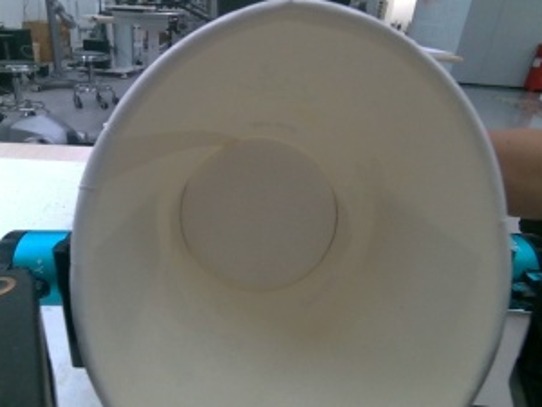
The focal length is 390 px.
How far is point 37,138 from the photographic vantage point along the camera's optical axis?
1.887 meters

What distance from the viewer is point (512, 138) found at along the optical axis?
348mm

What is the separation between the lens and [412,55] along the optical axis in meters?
0.064

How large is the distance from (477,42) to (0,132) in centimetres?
501.8

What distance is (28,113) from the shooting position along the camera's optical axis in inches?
97.12

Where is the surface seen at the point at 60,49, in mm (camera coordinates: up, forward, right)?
(1586, 3814, -2169)

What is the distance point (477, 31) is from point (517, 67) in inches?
25.25

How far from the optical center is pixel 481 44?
4829 mm

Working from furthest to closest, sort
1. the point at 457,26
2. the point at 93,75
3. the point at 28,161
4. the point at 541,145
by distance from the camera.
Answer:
the point at 457,26 → the point at 93,75 → the point at 28,161 → the point at 541,145

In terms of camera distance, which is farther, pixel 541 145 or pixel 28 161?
pixel 28 161

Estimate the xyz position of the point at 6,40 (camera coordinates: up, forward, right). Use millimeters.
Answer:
(1334, 2971, -2163)

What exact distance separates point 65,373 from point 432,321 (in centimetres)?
21.6

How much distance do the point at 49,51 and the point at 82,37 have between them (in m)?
0.374

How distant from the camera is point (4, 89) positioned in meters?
2.642

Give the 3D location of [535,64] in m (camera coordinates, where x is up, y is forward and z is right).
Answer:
(1.610, 4.873, 3.036)

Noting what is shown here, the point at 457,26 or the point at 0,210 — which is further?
the point at 457,26

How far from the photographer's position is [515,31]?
15.592 ft

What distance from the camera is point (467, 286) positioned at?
0.219ft

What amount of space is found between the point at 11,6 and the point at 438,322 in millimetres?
4595

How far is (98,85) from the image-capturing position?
144.88 inches

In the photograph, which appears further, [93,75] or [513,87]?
[513,87]

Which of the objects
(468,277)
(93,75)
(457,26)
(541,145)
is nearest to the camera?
(468,277)
